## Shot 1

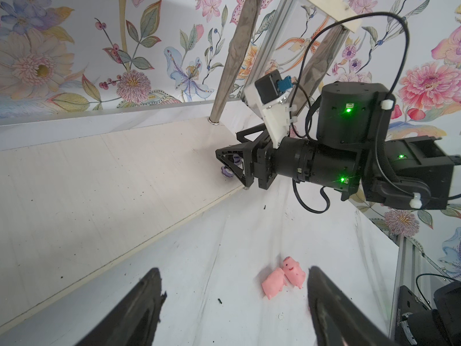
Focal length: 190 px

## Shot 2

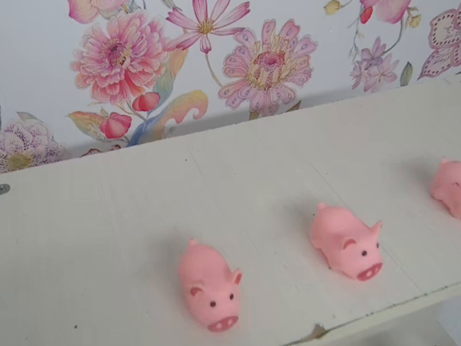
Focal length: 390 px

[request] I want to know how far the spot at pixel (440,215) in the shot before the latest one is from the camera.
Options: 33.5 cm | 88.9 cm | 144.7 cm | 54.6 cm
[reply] 54.6 cm
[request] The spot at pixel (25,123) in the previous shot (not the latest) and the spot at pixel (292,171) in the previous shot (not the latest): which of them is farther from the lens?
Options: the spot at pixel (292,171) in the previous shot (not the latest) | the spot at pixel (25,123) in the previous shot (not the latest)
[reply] the spot at pixel (25,123) in the previous shot (not the latest)
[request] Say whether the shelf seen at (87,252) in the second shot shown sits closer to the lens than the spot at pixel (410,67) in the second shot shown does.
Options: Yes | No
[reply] Yes
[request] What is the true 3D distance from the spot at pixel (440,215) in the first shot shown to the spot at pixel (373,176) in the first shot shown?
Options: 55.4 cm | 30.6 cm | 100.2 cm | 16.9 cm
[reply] 55.4 cm
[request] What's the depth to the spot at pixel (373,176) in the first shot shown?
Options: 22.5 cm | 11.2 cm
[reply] 22.5 cm
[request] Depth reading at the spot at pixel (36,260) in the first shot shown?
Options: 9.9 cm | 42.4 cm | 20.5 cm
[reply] 20.5 cm
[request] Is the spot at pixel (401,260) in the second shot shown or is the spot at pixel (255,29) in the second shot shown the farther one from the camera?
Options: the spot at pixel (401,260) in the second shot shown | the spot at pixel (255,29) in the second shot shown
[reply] the spot at pixel (255,29) in the second shot shown
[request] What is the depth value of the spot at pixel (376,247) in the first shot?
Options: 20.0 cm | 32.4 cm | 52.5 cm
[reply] 52.5 cm
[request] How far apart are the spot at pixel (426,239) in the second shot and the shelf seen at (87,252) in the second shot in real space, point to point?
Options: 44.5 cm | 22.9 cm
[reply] 22.9 cm
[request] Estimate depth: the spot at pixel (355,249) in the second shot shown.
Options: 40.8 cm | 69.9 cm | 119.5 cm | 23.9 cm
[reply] 23.9 cm
